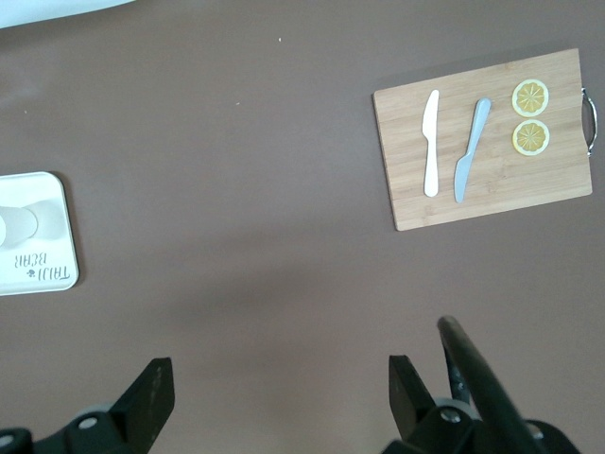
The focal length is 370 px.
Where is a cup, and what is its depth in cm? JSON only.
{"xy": [17, 221], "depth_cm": 65.6}
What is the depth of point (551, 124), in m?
0.595
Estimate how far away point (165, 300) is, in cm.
68.1
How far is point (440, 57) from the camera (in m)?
0.599
